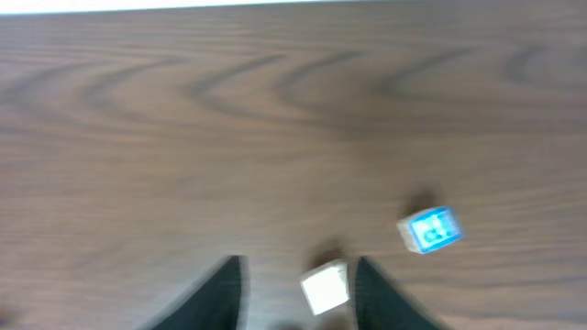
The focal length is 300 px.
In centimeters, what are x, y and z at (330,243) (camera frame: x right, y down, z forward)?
(3.2, 7.3, 28.1)

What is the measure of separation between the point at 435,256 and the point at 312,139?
0.526 feet

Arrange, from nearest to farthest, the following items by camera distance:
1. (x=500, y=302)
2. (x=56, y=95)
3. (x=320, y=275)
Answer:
(x=320, y=275)
(x=500, y=302)
(x=56, y=95)

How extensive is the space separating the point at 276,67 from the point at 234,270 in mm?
269

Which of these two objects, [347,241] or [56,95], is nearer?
[347,241]

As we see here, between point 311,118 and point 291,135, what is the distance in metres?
0.027

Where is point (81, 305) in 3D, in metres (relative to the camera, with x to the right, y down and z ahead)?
(-0.201, 0.131, 0.275)

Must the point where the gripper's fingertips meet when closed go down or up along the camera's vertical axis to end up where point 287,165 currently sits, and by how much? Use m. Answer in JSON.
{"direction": "up", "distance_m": 0.034}

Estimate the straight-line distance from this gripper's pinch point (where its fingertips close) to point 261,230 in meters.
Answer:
0.194

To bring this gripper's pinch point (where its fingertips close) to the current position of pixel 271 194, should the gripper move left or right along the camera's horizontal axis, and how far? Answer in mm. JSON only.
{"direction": "left", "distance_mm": 24}

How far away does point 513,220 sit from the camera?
28.1cm

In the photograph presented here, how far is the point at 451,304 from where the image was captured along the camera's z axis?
0.268 meters

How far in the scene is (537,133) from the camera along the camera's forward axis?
0.972 ft

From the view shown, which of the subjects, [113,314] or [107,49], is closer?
[113,314]

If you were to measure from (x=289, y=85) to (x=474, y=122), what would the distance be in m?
0.192

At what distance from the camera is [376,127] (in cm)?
30.1

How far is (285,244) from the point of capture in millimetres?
281

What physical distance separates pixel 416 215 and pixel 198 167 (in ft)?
0.710

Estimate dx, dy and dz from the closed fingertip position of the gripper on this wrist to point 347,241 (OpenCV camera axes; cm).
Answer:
(4.9, 3.8, 18.6)

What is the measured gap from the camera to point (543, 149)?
29.3 cm

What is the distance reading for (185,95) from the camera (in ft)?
1.022

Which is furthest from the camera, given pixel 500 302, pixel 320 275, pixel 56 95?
pixel 56 95

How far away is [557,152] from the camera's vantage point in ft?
0.958

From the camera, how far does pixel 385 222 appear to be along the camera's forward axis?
283 mm

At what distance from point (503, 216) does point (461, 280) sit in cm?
7.4

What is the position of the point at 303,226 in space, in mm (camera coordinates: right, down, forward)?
(6, 59, 284)

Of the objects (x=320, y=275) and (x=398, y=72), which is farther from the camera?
(x=398, y=72)
